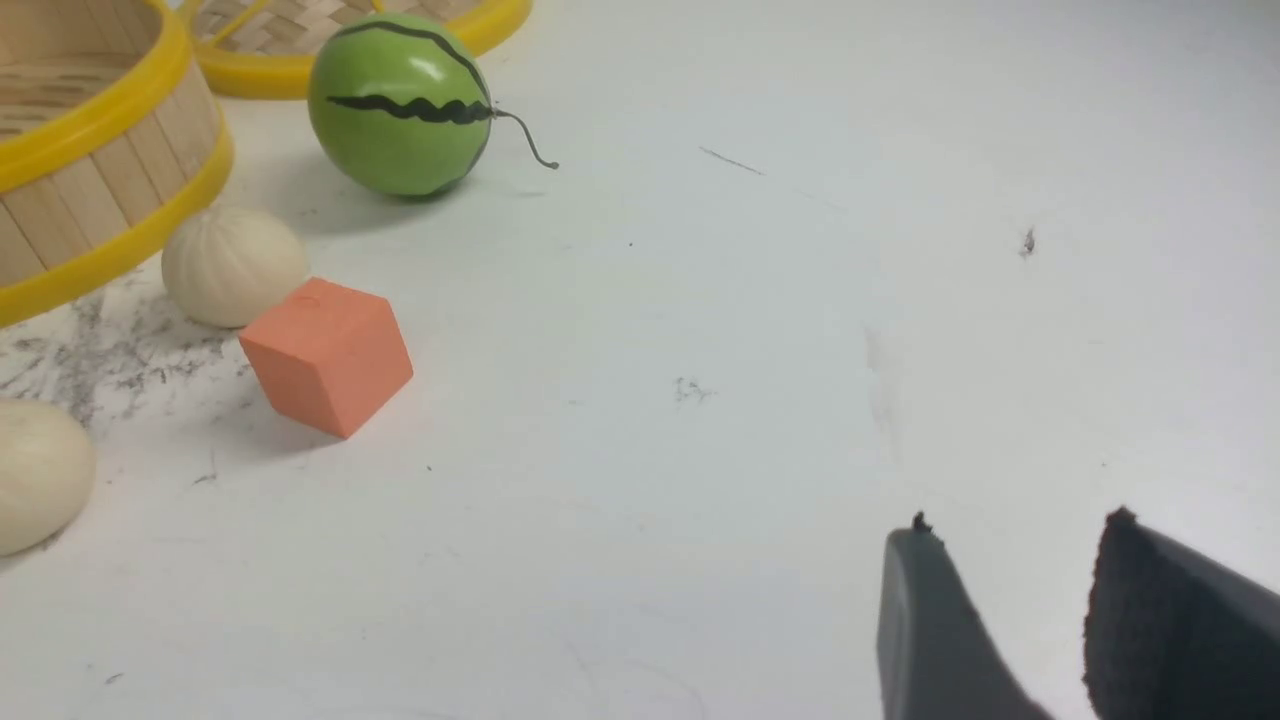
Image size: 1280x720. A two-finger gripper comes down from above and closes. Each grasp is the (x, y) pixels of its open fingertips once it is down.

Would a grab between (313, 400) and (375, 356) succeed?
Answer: No

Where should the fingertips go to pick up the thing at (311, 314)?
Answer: [[268, 435], [412, 326]]

